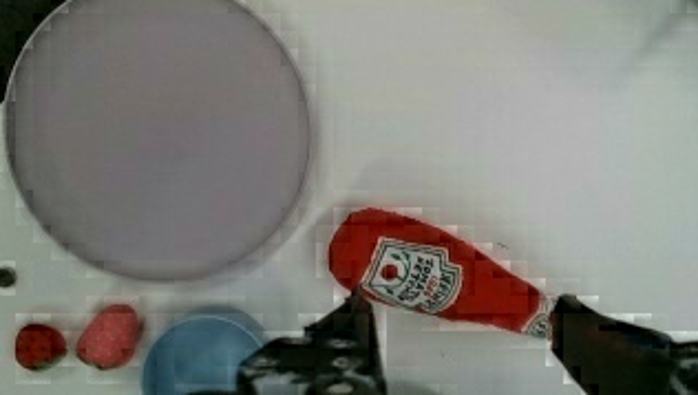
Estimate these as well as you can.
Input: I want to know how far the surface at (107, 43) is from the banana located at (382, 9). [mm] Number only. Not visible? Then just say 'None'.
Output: None
